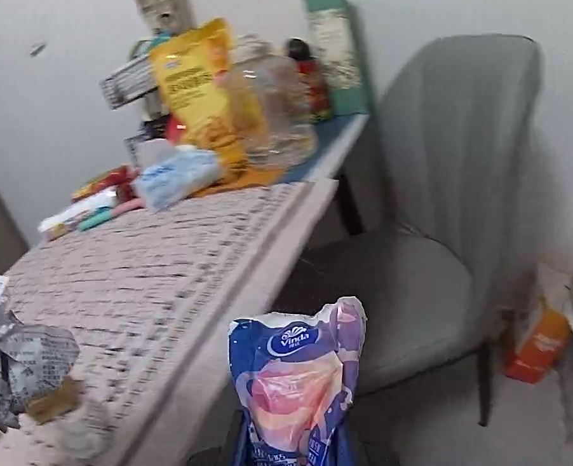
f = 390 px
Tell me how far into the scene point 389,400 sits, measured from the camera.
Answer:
Approximately 0.990 metres
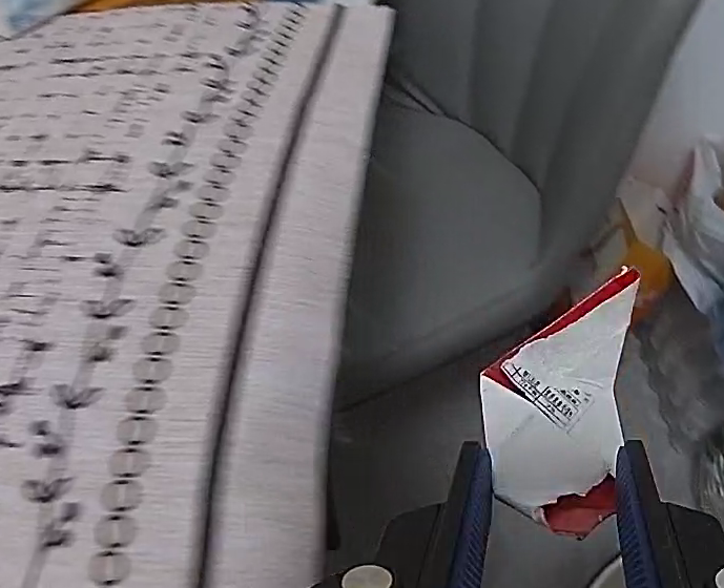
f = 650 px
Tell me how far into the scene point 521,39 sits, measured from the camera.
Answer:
Approximately 0.723 metres
